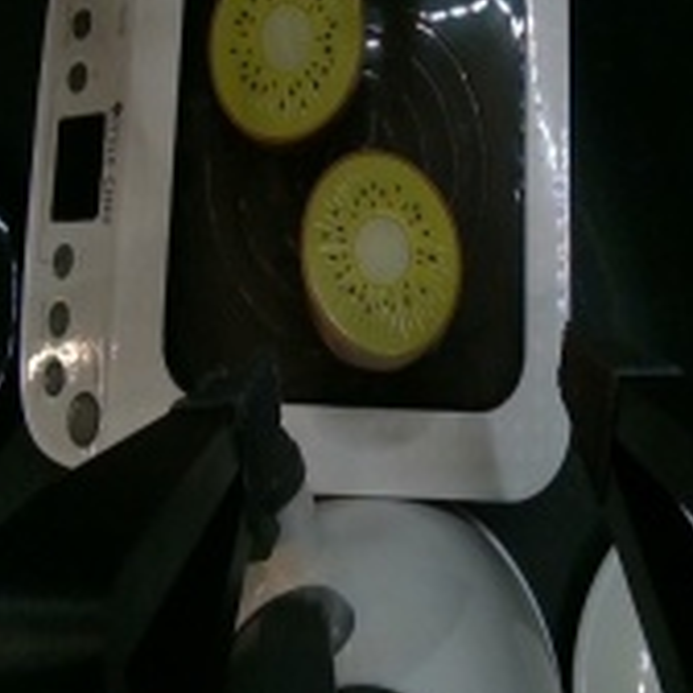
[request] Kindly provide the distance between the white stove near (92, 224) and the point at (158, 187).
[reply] Roughly 0.025 m
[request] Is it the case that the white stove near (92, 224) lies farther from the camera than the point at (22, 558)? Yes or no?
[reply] Yes
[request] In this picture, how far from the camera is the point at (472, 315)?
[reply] Roughly 0.205 m
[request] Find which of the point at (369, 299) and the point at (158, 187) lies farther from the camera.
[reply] The point at (158, 187)
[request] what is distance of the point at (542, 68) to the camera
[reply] Roughly 0.208 m
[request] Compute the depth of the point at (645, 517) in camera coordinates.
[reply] Roughly 0.116 m
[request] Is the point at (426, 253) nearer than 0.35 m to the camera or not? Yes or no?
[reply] Yes
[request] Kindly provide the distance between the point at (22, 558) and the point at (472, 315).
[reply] Roughly 0.151 m
